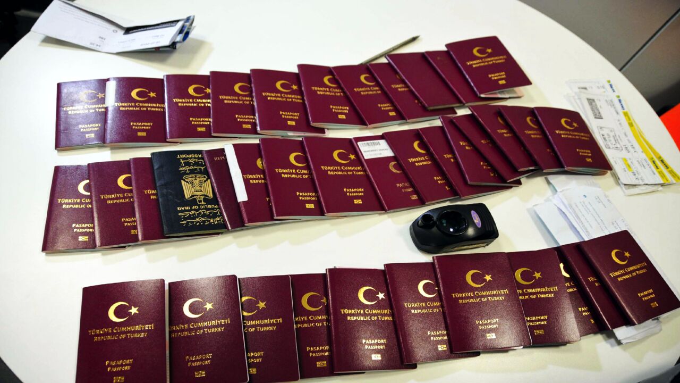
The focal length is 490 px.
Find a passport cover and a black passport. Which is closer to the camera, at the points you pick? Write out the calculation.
Passport cover: at (312, 325), depth ~ 55.3 cm
Black passport: at (186, 193), depth ~ 61.1 cm
Depths: 55.3 < 61.1
Closer: passport cover
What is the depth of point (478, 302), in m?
0.58
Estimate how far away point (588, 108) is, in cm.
81.6
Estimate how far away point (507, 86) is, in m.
0.80
